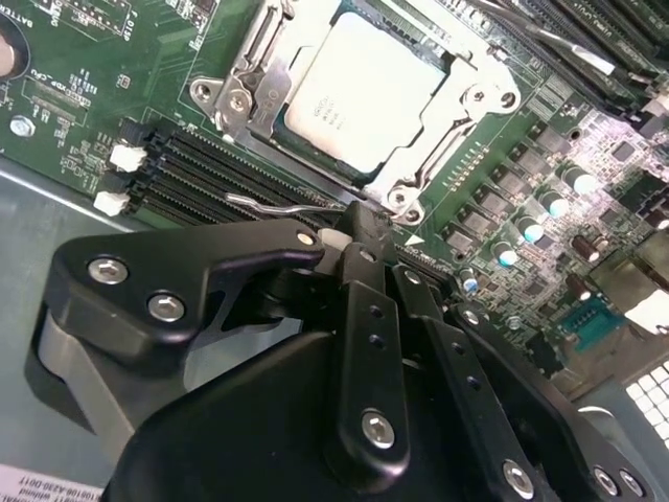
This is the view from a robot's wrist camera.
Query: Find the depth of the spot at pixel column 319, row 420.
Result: 70 millimeters
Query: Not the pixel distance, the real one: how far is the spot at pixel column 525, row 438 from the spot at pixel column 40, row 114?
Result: 186 millimeters
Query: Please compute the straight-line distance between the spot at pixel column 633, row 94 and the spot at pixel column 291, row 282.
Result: 135 millimeters
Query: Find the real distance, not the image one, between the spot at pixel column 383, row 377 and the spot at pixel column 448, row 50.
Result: 113 millimeters
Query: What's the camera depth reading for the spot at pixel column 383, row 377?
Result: 77 millimeters
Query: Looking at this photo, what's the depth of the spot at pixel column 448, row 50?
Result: 138 millimeters
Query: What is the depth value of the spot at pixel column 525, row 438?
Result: 95 millimeters
